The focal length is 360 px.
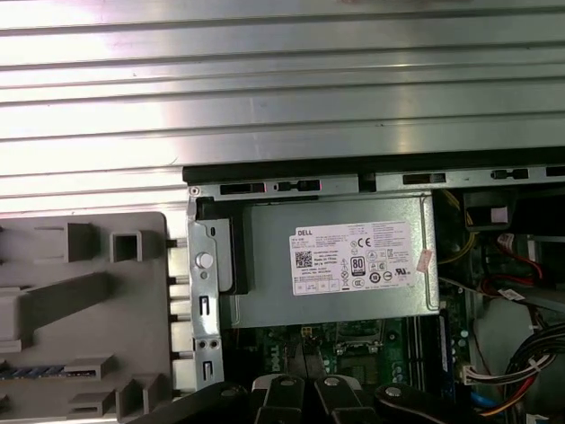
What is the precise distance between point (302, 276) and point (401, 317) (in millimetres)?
68

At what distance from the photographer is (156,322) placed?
1.218 ft

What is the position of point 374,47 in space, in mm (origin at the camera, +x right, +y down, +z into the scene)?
(102, -184, 397)

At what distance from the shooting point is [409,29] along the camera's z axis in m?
0.399

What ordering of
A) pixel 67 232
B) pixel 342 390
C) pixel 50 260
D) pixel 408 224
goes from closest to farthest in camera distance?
pixel 342 390
pixel 408 224
pixel 67 232
pixel 50 260

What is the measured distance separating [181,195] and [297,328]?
0.609ft

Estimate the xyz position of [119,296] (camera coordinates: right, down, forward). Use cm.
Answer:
(-17.1, 9.0, 37.1)

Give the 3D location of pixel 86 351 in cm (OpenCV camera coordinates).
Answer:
(-20.5, 14.7, 36.7)

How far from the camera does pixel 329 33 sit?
0.396 meters

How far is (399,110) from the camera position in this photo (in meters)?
0.394

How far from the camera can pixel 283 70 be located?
0.393 m

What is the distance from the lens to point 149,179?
384 millimetres

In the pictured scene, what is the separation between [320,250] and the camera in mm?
224

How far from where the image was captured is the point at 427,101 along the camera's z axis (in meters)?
0.395

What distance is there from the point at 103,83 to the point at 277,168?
283 millimetres

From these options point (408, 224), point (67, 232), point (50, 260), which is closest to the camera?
point (408, 224)

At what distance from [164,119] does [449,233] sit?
1.087 feet

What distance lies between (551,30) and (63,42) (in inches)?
21.51

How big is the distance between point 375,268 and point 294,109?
0.228 m

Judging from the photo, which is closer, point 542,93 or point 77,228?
point 77,228

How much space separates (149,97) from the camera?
0.388 metres

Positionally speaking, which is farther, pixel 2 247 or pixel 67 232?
pixel 2 247

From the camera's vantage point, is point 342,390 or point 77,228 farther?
point 77,228
